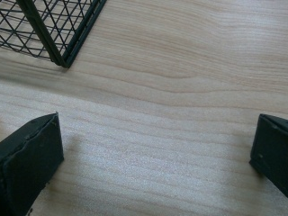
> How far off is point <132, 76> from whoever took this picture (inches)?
4.6
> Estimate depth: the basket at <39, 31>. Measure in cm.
8.9
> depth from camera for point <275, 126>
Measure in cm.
7.2
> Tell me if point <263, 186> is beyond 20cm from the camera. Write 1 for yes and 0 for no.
0
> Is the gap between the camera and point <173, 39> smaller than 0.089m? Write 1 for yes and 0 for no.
0
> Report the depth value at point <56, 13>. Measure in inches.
5.4
